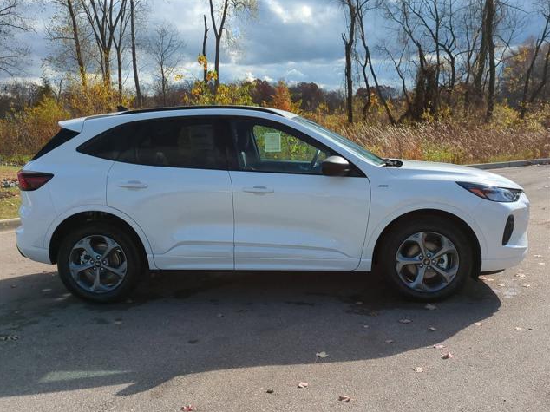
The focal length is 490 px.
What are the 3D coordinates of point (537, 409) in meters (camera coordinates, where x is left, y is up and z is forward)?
(-1.51, -1.17, 2.83)

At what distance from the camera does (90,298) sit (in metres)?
4.69

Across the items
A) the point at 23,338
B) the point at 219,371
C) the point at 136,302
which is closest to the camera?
the point at 219,371

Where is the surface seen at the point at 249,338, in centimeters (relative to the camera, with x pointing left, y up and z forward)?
(20, -106, 390)

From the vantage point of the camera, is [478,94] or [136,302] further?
[478,94]

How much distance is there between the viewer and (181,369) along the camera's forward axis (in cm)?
345

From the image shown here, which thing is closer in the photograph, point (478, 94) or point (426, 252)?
point (426, 252)

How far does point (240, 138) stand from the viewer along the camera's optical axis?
458cm

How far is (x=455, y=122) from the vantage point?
21323 millimetres

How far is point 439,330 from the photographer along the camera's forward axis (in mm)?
3939

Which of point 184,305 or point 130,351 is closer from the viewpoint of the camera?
point 130,351

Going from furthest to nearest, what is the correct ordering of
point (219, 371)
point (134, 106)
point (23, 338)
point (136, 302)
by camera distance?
point (134, 106), point (136, 302), point (23, 338), point (219, 371)

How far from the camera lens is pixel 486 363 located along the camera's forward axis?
3390 millimetres

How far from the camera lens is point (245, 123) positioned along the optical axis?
15.1ft

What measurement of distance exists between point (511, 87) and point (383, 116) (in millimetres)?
14088

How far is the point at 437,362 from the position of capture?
3.44 meters

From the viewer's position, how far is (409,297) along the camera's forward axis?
14.7ft

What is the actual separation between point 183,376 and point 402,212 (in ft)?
7.46

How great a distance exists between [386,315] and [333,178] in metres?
1.29

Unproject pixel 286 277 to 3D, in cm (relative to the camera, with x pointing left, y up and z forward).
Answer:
(-13, -79, 542)

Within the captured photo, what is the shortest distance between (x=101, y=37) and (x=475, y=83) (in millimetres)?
26642

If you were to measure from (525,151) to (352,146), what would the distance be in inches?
612

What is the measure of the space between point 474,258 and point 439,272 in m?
0.34
